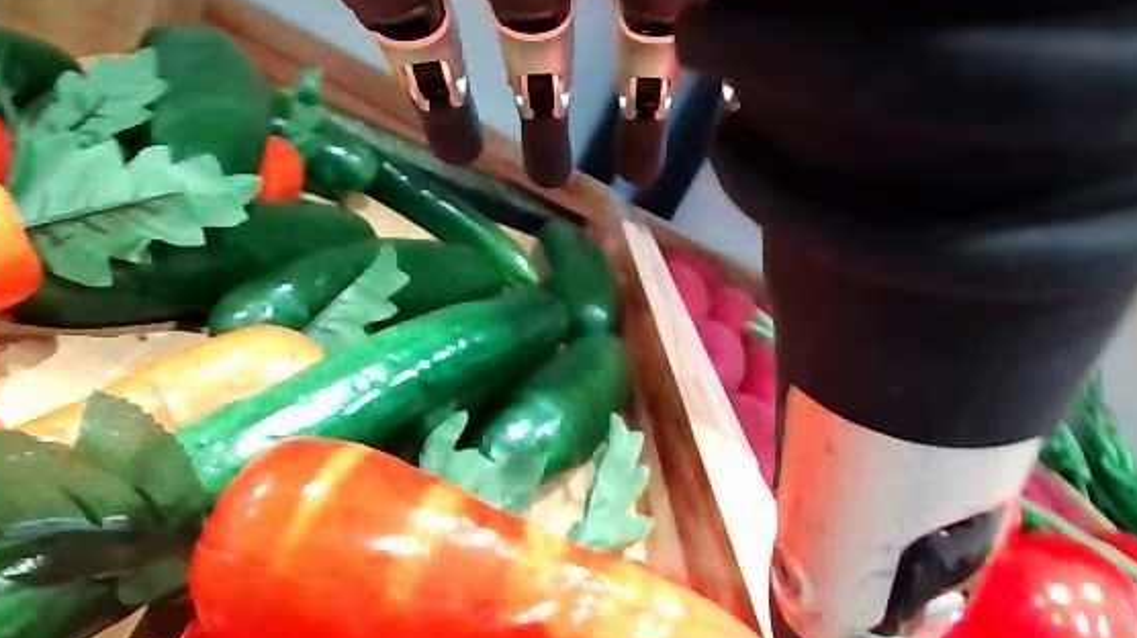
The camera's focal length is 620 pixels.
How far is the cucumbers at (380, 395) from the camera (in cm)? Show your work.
True size ≈ 3.4 cm
Opposite edges: (360, 342), (395, 434)
Size in the image = √((395 − 360)² + (434 − 342)²) = 98 px
Distance from the camera = focal length × true size ÷ size in the image = 620 × 3.4 ÷ 98 = 21.5 cm
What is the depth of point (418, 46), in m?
0.135
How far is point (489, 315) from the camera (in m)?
0.253
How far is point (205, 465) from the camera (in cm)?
15.5
